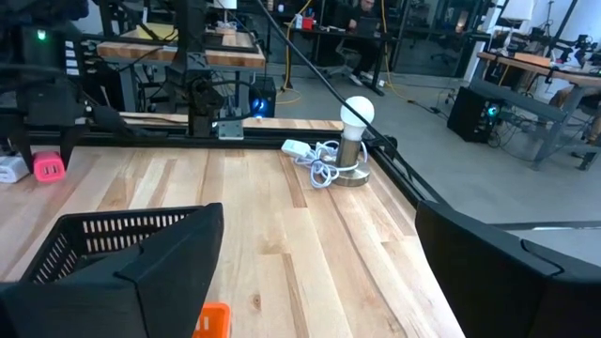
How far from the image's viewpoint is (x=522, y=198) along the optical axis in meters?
2.371

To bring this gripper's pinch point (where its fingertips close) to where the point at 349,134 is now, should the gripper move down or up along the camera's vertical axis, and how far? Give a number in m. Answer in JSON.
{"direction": "up", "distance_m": 0.078}

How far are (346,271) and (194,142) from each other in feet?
1.337

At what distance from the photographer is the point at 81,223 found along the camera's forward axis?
34.1cm

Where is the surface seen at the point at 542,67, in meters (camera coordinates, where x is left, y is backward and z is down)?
(-1.915, -2.392, -0.800)

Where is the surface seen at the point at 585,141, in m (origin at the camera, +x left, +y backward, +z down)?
(-3.038, -3.224, -0.290)

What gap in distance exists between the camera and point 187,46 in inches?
20.86

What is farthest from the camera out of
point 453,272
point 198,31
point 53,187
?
point 198,31

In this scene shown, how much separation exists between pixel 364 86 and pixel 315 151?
4266mm

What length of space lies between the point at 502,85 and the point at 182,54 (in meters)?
3.768

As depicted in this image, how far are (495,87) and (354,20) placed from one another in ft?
6.042

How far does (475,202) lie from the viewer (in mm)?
2244

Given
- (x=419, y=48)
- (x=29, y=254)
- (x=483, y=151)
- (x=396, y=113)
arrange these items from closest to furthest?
1. (x=29, y=254)
2. (x=483, y=151)
3. (x=396, y=113)
4. (x=419, y=48)

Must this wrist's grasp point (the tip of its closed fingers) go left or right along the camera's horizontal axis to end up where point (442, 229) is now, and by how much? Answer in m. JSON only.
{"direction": "right", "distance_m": 0.033}

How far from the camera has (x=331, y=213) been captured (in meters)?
0.485

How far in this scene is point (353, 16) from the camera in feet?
12.701

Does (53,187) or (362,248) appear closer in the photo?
(362,248)

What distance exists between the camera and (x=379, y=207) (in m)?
0.513

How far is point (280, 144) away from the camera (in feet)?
2.175

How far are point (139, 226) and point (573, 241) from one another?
8.403 ft

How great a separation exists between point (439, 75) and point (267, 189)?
15.868ft

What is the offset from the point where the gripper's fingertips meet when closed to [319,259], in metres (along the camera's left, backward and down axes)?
(-0.016, -0.285, 0.098)

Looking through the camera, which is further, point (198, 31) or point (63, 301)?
point (198, 31)

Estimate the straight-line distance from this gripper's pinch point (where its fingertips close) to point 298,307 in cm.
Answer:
25.7

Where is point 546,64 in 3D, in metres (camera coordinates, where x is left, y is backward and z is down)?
(-2.009, -2.471, -0.849)

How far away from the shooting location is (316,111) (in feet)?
10.806

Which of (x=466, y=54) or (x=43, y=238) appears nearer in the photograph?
(x=43, y=238)
